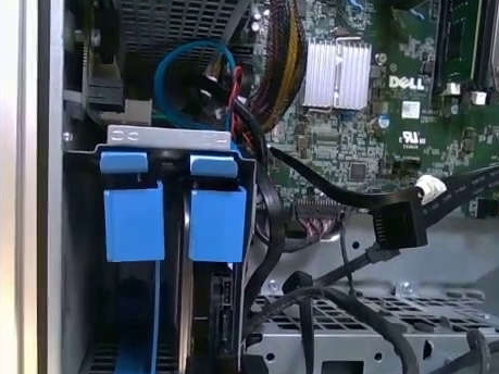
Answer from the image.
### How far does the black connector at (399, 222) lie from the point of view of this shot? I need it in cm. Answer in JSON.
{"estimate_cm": 13}

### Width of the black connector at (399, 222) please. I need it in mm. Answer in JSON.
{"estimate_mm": 14}

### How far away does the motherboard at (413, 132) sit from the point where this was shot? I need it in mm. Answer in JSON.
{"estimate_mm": 300}

